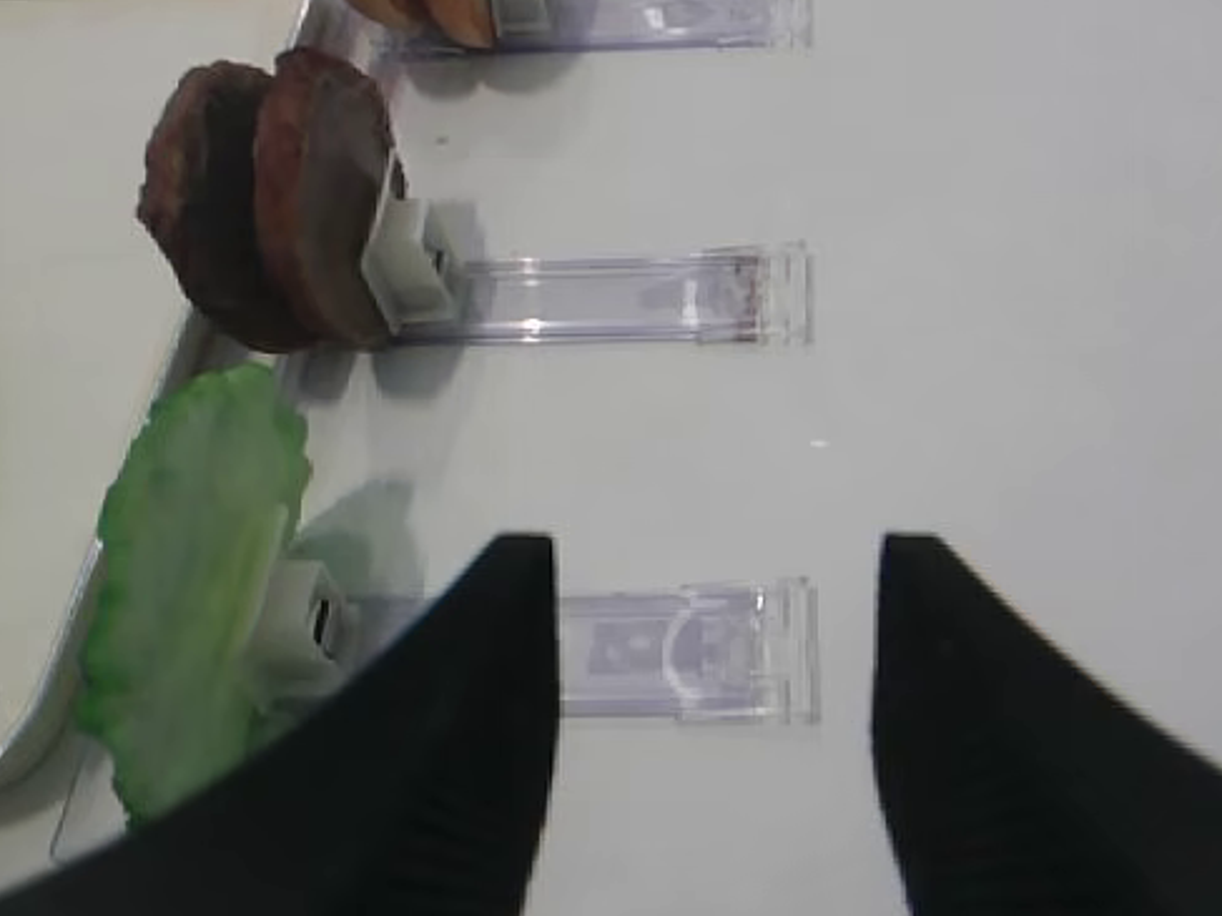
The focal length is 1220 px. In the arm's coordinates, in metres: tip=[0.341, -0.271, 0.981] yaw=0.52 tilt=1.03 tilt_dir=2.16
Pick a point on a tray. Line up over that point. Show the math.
Tray: pixel (48, 309)
Going straight down, the gripper lands: below the picture
Error right in the picture ≈ -0.254 m
Error up in the picture ≈ 0.221 m
Picture right, in the arm's axes = (cos(yaw), sin(yaw)) = (cos(0.52), sin(0.52)) = (0.868, 0.497)
Picture up, in the arm's axes = (-sin(yaw), cos(yaw)) = (-0.497, 0.868)
Move = error right × picture right + error up × picture up = -0.254 × (0.868, 0.497) + 0.221 × (-0.497, 0.868) = (-0.330, 0.066) m
Goal = tip + move = (0.341, -0.271) + (-0.330, 0.066) = (0.011, -0.205) m
Distance to move = √((-0.330)² + 0.066²) = 0.337 m
Already lined up (within 0.02 m)? 0.337 ≥ 0.02, so no
